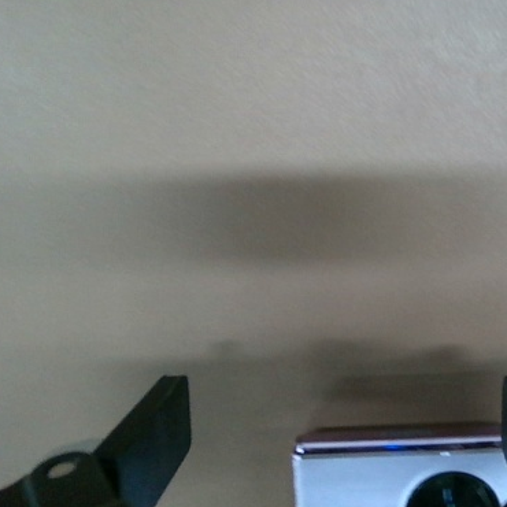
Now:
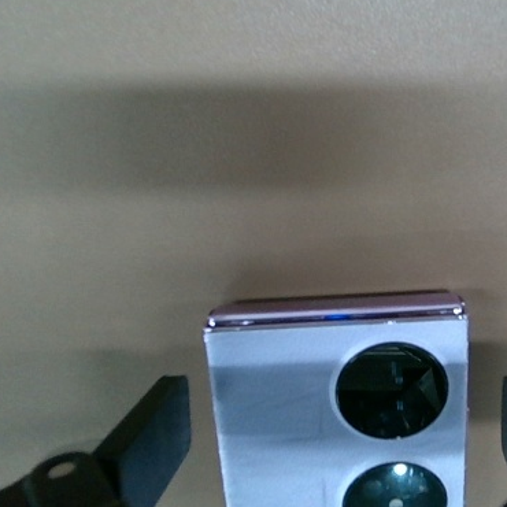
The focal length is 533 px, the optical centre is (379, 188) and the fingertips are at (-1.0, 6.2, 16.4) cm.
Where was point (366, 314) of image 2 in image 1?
[428, 445]
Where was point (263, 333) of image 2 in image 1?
[343, 461]
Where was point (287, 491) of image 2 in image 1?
out of view
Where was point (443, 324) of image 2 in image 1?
[493, 456]
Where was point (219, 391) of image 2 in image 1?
out of view
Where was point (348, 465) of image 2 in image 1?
out of view
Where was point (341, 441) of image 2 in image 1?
out of view
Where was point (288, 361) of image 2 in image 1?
[364, 487]
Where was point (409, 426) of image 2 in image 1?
out of view
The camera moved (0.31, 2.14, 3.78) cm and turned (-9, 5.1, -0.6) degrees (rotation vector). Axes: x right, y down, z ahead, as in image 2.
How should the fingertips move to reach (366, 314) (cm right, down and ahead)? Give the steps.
Same point in image 1: (428, 445)
Lens distortion: small
Corrected for the turn = (428, 445) rotated by (9, -5.1, 0.6) degrees = (377, 348)
Shift in y = 348 - 314 = 34 px
Pixels from centre = 348 - 188 = 160 px
Depth = (focal length · move down - pixels from centre · move ahead) / shift = (533 · 2.14 - 160 · 3.78) / 34 = (1140.62 - 604.8) / 34 = 535.82 / 34 = 15.8 cm
Right of the camera = (x - centre x) · depth / focal length = (366 - 379) · 15.8 / 533 = -0.4 cm
Down from the camera = (y - centre y) · depth / focal length = (314 - 188) · 15.8 / 533 = 3.7 cm
Offset = (right, down, depth) - fingertips = (-0.4, 3.7, 15.8) - (-1.0, 6.2, 16.4) = (0.6, -2.5, -0.6) cm
If I closed now, would that point be between the fingertips? no
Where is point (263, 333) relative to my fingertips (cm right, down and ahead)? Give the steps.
Same point in image 1: (343, 461)
Lens distortion: small
Corrected for the turn = (343, 461) rotated by (9, -5.1, 0.6) degrees = (296, 364)
Shift in x = 296 - 263 = 33 px
Pixels from centre = 296 - 379 = -83 px
Depth = (focal length · move right - pixels from centre · move ahead) / shift = (533 · 0.31 - (-83) · 3.78) / 33 = (165.23 - (-313.74)) / 33 = 478.97 / 33 = 14.5 cm
Right of the camera = (x - centre x) · depth / focal length = (263 - 379) · 14.5 / 533 = -3.2 cm
Down from the camera = (y - centre y) · depth / focal length = (333 - 188) · 14.5 / 533 = 3.9 cm
Offset = (right, down, depth) - fingertips = (-3.2, 3.9, 14.5) - (-1.0, 6.2, 16.4) = (-2.2, -2.3, -1.9) cm
If I closed now, would that point be between the fingertips? no
